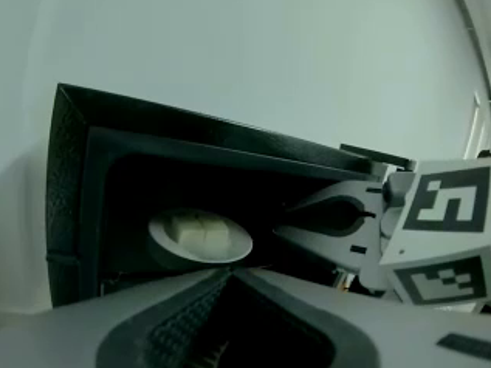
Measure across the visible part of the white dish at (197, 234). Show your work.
Real size ≈ 14.0 cm
Edges: (148, 224), (251, 249)
Size in pixels = √((251 − 148)² + (249 − 224)²) = 106 px
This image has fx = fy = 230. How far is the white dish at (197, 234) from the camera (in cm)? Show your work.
Distance = focal length × real size ÷ size in pixels = 230 × 14.0 ÷ 106 = 30.4 cm
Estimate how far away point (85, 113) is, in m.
0.115
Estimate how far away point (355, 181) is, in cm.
22.7
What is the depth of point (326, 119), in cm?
87.6
